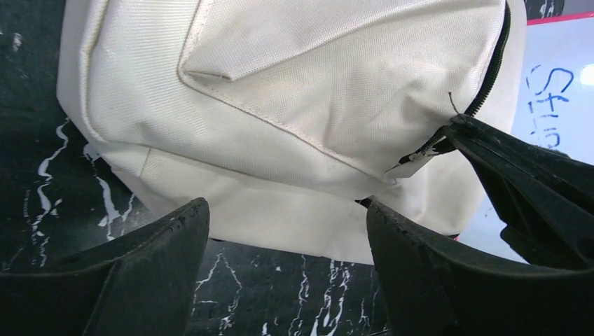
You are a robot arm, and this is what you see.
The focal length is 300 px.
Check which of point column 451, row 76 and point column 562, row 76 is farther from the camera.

point column 562, row 76

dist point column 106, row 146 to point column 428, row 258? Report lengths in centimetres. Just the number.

11.9

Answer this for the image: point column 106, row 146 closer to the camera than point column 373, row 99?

yes

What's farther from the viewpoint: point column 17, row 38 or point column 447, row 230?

point column 447, row 230

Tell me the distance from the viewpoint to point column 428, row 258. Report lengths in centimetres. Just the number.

8.4

